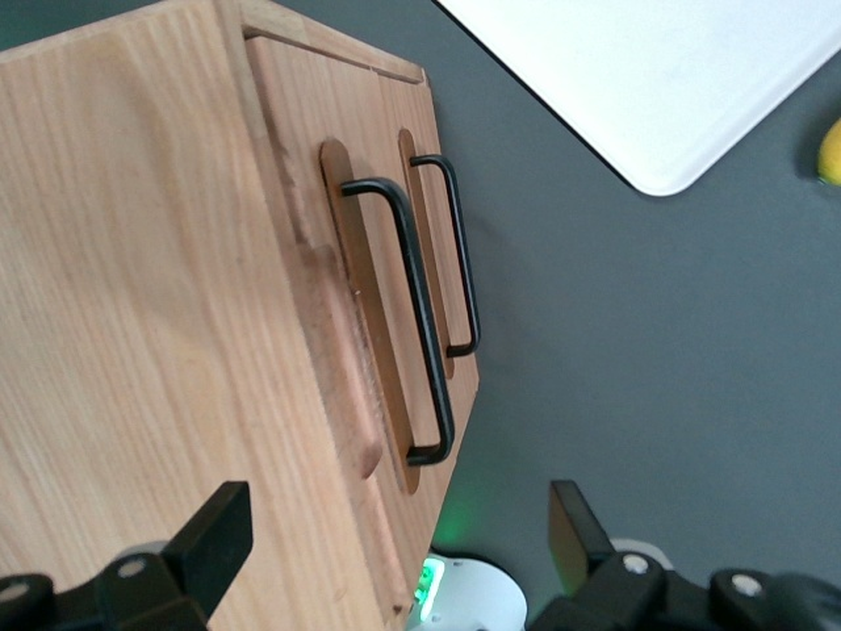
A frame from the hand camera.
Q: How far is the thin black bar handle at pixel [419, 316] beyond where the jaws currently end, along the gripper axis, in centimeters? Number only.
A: 11.9
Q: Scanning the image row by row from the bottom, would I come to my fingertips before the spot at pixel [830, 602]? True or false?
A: false
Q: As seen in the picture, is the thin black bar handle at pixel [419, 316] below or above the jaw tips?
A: above
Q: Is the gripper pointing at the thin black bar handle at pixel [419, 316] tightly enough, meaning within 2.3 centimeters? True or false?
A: false
